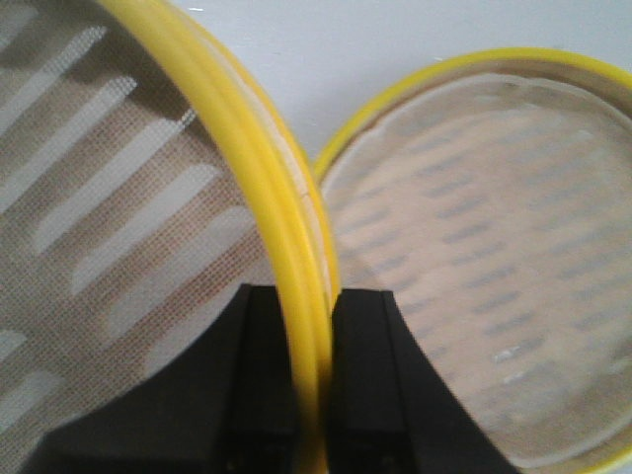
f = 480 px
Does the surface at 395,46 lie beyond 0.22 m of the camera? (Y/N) Y
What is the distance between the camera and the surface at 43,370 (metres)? 0.155
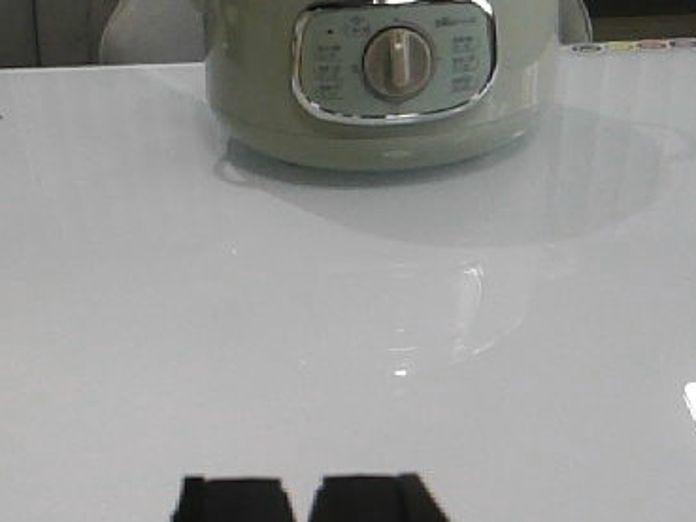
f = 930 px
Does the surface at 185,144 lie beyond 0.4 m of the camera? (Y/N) Y
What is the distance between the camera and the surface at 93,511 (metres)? 0.349
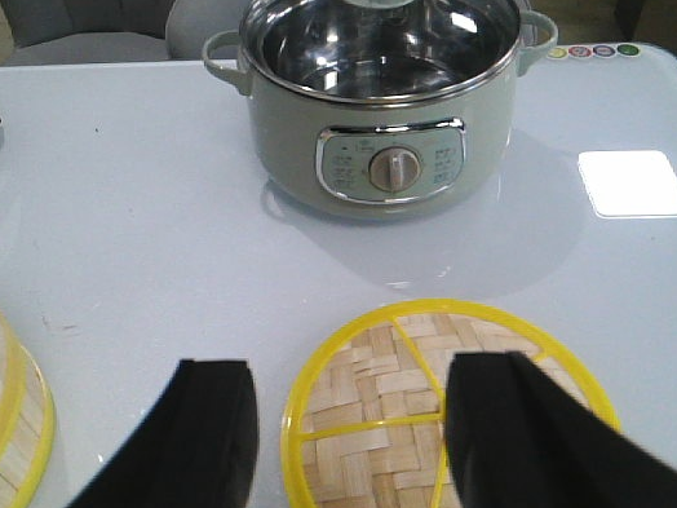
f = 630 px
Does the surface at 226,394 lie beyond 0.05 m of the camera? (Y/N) Y
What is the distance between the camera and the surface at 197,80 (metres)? 0.746
